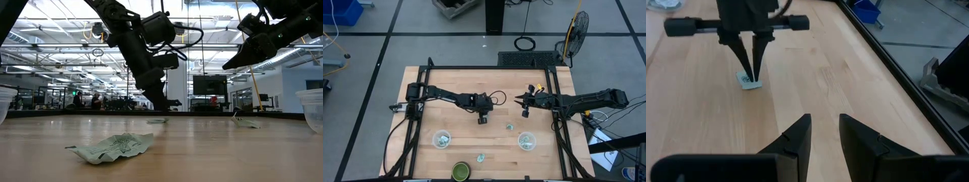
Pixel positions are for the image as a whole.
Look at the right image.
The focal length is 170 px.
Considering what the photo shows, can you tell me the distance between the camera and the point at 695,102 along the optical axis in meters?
0.25

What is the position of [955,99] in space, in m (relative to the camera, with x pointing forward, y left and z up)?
(1.695, -1.537, -0.091)

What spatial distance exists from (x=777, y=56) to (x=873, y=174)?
1.065ft

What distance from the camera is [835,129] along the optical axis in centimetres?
26.9

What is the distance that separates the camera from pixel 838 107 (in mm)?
303

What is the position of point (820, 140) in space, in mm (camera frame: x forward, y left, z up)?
(250, -20, -75)

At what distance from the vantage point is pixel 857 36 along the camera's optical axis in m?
0.50

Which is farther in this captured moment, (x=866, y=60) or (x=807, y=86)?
(x=866, y=60)

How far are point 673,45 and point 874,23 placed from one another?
9.195 ft

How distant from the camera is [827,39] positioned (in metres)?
0.45

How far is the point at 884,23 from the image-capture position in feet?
8.81

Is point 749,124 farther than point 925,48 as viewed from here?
No

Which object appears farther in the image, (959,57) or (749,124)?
(959,57)

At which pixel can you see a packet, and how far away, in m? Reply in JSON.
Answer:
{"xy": [749, 80], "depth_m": 0.291}

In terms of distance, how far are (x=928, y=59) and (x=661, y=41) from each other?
106.88 inches

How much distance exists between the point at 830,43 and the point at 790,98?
0.736ft

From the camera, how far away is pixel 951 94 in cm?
169.0

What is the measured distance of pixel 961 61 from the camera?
1522mm
